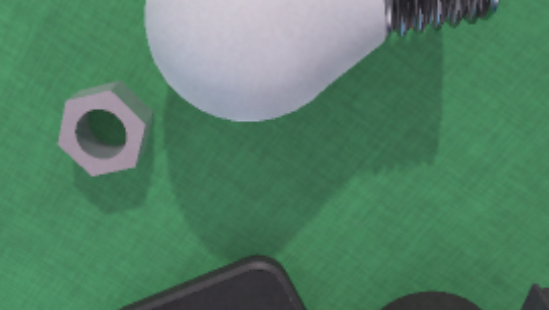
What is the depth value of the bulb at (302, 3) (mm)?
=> 128
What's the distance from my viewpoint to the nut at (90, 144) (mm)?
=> 184
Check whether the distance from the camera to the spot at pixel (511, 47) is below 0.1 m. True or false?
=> False.
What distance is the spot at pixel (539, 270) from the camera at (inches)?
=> 8
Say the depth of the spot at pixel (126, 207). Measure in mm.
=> 200
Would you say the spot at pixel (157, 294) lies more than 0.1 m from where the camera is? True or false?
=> True.
